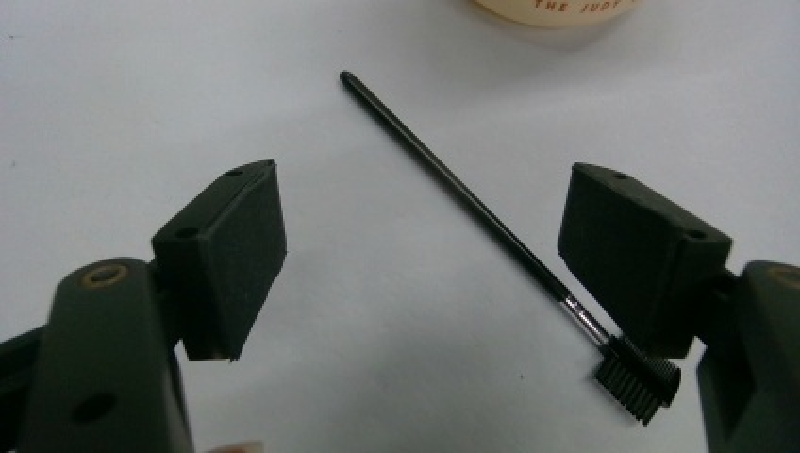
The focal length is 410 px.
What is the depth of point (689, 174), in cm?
15.9
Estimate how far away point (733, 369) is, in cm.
7.0
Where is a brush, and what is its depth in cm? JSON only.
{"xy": [640, 378], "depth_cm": 14.0}
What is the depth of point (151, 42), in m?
0.15
